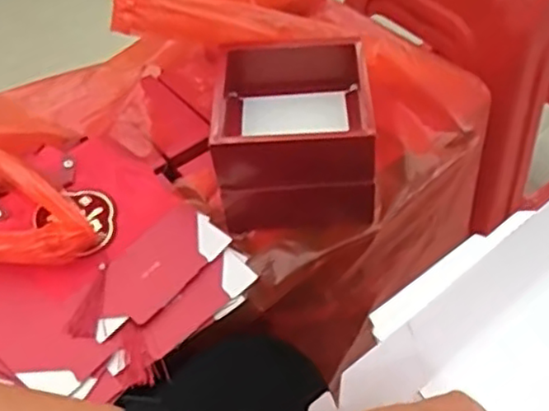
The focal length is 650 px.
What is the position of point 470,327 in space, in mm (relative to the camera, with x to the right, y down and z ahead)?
(116, 72, 386)

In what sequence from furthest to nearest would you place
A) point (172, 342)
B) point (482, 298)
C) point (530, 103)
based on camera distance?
point (530, 103) > point (172, 342) > point (482, 298)

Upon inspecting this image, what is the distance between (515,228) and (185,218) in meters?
0.28

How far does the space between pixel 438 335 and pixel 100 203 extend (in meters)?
0.33

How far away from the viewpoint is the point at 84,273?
20.81 inches

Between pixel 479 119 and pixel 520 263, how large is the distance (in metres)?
0.30

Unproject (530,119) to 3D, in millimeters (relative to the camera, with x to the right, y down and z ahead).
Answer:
(294, -100, 745)

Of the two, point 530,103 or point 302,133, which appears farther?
point 530,103

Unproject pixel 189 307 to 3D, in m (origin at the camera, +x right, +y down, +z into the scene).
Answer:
(-0.068, 0.081, 0.522)

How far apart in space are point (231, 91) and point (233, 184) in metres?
0.12

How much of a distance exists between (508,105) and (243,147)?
0.36 metres

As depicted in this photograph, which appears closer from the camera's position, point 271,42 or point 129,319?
point 129,319

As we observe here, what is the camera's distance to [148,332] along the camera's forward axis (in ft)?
1.67

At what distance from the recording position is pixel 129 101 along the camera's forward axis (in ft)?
2.13

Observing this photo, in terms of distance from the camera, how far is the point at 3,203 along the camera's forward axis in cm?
56.5

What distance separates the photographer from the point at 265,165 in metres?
0.53

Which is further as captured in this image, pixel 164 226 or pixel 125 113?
pixel 125 113

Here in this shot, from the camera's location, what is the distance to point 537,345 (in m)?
0.39

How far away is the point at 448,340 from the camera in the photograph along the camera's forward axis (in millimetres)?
377

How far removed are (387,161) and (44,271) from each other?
1.056ft

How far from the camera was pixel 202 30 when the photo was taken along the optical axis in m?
0.57

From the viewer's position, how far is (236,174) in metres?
0.54

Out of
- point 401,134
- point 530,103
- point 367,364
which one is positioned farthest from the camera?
point 530,103
